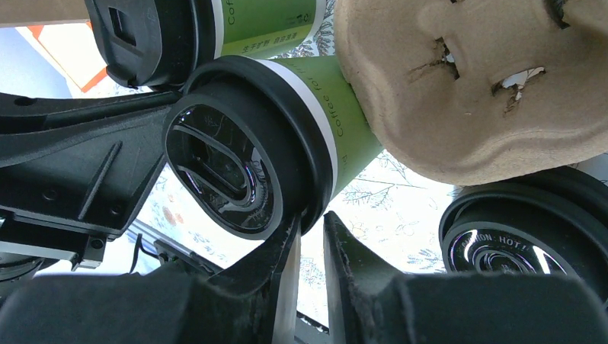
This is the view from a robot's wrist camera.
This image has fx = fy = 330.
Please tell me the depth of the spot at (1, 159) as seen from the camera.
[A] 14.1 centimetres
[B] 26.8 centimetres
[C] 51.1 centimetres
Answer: A
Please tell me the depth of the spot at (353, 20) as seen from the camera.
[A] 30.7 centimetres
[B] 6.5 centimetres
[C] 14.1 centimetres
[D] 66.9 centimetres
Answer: C
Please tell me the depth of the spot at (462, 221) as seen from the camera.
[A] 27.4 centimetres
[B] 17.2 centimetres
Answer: B
